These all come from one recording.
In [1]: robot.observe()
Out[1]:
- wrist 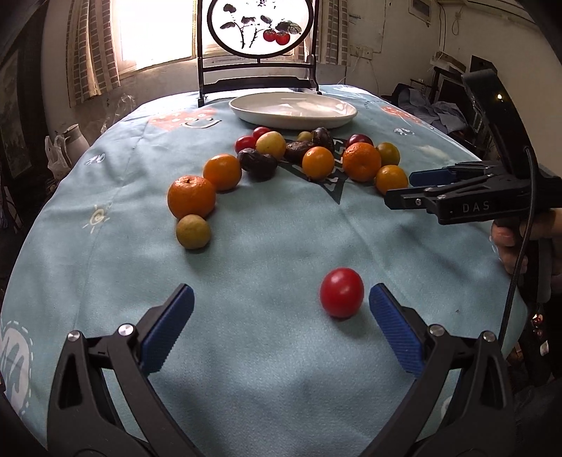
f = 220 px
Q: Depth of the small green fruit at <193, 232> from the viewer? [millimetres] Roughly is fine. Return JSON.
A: {"value_mm": 148}
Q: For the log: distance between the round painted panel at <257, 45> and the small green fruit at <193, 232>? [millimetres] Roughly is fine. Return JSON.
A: {"value_mm": 610}
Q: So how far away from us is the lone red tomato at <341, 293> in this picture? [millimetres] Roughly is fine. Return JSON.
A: {"value_mm": 111}
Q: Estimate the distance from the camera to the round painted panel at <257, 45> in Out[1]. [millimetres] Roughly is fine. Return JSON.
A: {"value_mm": 468}
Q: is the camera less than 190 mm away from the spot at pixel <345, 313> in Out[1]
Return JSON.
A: {"value": true}
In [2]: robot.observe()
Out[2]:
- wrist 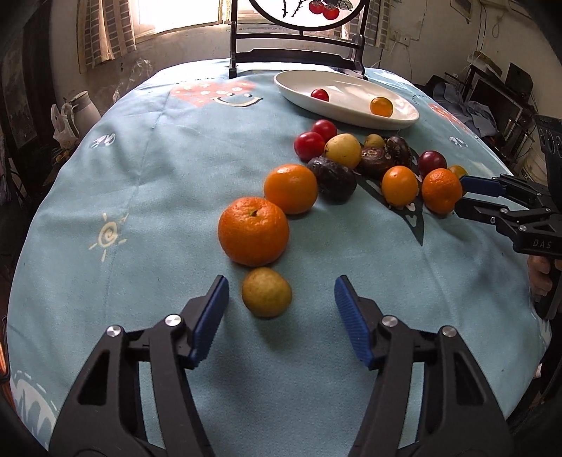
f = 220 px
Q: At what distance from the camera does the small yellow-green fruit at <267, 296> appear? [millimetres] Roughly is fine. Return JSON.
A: {"value_mm": 105}
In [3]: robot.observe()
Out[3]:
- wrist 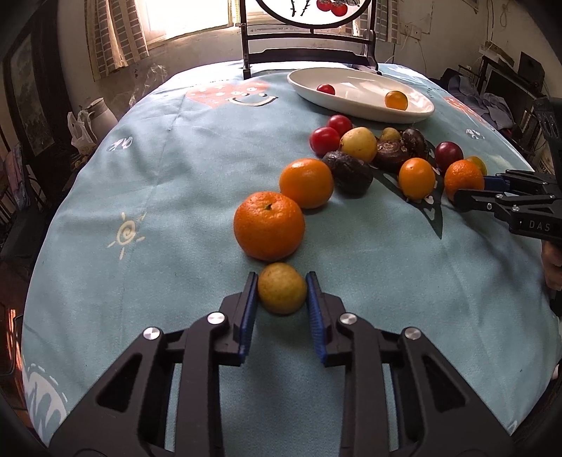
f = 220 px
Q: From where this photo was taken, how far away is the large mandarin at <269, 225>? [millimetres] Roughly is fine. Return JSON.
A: {"value_mm": 118}
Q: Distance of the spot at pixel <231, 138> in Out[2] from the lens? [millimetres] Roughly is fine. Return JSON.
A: {"value_mm": 221}
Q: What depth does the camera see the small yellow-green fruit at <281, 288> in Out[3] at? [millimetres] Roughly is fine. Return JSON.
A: {"value_mm": 104}
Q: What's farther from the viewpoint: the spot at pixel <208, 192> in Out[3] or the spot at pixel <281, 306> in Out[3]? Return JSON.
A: {"value": "spot at pixel <208, 192> in Out[3]"}
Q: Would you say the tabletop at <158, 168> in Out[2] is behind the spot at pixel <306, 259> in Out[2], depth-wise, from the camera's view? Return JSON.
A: {"value": true}
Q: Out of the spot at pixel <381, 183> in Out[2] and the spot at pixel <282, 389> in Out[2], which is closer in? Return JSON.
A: {"value": "spot at pixel <282, 389> in Out[2]"}
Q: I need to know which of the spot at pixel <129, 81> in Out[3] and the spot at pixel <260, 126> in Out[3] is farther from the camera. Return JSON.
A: {"value": "spot at pixel <129, 81> in Out[3]"}
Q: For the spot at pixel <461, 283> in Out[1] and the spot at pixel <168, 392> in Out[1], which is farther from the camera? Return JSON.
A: {"value": "spot at pixel <461, 283> in Out[1]"}
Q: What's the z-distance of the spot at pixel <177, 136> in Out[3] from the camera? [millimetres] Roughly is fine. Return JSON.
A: {"value_mm": 232}
